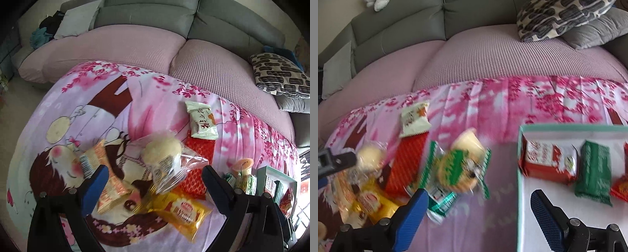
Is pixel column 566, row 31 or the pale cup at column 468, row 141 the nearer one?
pale cup at column 468, row 141
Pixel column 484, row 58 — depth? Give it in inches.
15.5
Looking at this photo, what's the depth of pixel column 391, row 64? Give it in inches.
24.9
